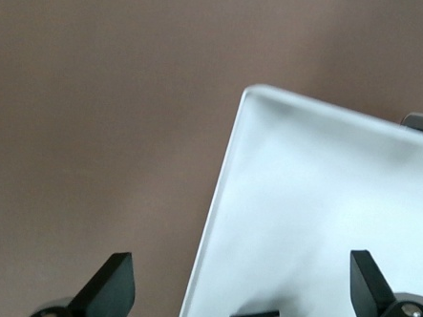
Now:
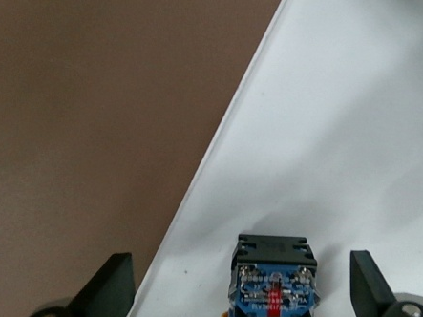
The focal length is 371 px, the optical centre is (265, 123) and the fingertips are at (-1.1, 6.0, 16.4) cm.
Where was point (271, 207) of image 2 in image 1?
[250, 295]
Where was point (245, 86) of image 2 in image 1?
[216, 205]
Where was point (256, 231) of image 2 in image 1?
[241, 312]
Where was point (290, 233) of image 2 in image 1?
[266, 309]
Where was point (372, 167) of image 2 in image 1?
[321, 252]
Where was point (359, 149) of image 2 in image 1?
[308, 241]
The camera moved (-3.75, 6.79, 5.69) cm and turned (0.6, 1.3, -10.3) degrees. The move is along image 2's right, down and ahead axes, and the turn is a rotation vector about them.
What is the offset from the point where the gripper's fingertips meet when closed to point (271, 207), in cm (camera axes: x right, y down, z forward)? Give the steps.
Match in image 1: (250, 295)
Lens distortion: small
Corrected for the turn = (250, 295) rotated by (-0.6, -1.3, 10.3) degrees = (210, 294)
Shift in y = 294 - 207 = 87 px
Pixels from centre = 294 - 123 = 171 px
Depth = (focal length * move down - pixels from centre * move ahead) / shift = (371 * 6.79 - 171 * 5.69) / 87 = (2519.09 - 972.99) / 87 = 1546.1 / 87 = 17.8 cm
Right of the camera = (x - centre x) * depth / focal length = (271 - 265) * 17.8 / 371 = 0.3 cm
Down from the camera = (y - centre y) * depth / focal length = (207 - 123) * 17.8 / 371 = 4.0 cm
Offset = (right, down, depth) - fingertips = (0.3, 4.0, 17.8) - (-1.1, 6.0, 16.4) = (1.4, -2.0, 1.4) cm
Between the fingers? no
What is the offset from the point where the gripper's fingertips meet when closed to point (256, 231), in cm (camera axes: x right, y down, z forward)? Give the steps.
Match in image 1: (241, 312)
Lens distortion: small
Corrected for the turn = (241, 312) rotated by (-0.6, -1.3, 10.3) degrees = (198, 309)
Shift in y = 309 - 231 = 78 px
Pixels from centre = 309 - 123 = 186 px
Depth = (focal length * move down - pixels from centre * move ahead) / shift = (371 * 6.79 - 186 * 5.69) / 78 = (2519.09 - 1058.34) / 78 = 1460.75 / 78 = 18.7 cm
Right of the camera = (x - centre x) * depth / focal length = (256 - 265) * 18.7 / 371 = -0.5 cm
Down from the camera = (y - centre y) * depth / focal length = (231 - 123) * 18.7 / 371 = 5.4 cm
Offset = (right, down, depth) - fingertips = (-0.5, 5.4, 18.7) - (-1.1, 6.0, 16.4) = (0.6, -0.6, 2.3) cm
Between the fingers? no
